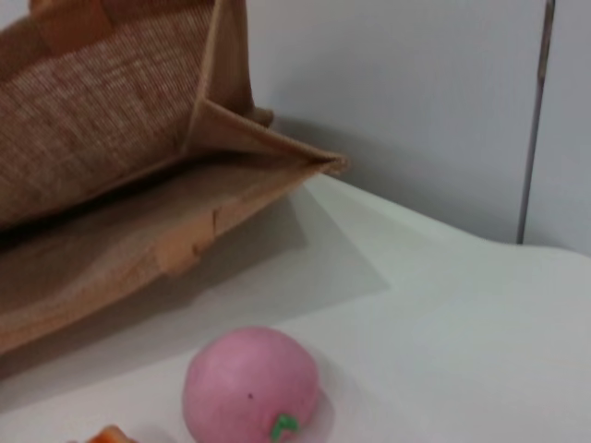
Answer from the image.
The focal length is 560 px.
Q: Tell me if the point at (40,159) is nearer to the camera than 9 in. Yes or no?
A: No.
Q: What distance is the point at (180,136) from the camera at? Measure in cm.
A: Approximately 43.4 cm.
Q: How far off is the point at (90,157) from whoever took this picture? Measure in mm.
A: Approximately 419 mm.
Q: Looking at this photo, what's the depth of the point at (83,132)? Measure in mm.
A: Approximately 403 mm.
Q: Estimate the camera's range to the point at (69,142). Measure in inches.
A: Approximately 16.0 in.
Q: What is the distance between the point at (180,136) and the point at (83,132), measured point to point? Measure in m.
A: Approximately 0.069 m.
